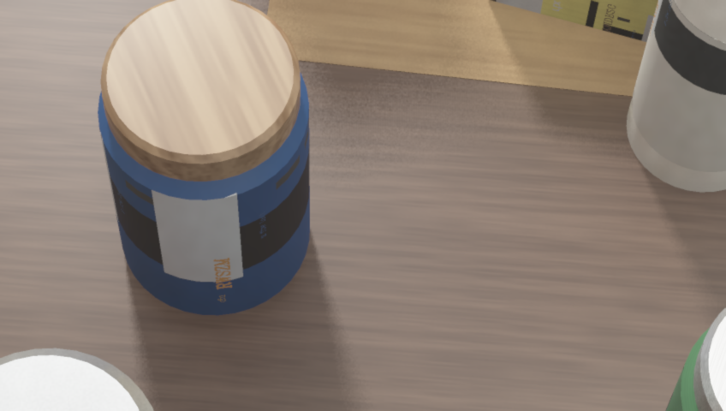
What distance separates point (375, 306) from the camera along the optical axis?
0.677 meters

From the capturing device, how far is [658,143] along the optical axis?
68.7cm

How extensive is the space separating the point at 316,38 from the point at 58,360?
0.235 m

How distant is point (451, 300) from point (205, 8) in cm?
14.6

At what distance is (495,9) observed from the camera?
73.8 centimetres

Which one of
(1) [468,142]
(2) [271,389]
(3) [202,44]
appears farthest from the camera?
(1) [468,142]

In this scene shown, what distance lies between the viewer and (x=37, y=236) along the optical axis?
2.256 feet

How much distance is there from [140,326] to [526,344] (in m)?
0.135

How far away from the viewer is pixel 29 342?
0.668m

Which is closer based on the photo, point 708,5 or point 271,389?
point 708,5

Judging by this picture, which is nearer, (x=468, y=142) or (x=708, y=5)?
(x=708, y=5)

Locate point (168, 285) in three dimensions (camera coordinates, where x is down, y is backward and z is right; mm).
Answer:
(27, -654, -66)

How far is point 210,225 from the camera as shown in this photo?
1.999ft

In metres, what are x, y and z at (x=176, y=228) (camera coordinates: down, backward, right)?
(0.007, -0.613, -0.059)

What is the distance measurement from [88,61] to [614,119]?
19.9cm

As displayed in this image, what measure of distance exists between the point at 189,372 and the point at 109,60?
12.5 cm

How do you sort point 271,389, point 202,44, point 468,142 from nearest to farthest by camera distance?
point 202,44 < point 271,389 < point 468,142

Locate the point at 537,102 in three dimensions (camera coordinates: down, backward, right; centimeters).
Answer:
(-3.9, -71.9, 6.5)

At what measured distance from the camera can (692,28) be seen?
0.623 metres

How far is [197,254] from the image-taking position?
0.627 metres

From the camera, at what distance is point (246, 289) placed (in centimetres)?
65.5

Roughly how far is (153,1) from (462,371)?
0.192 m

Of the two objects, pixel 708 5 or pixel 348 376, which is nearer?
pixel 708 5
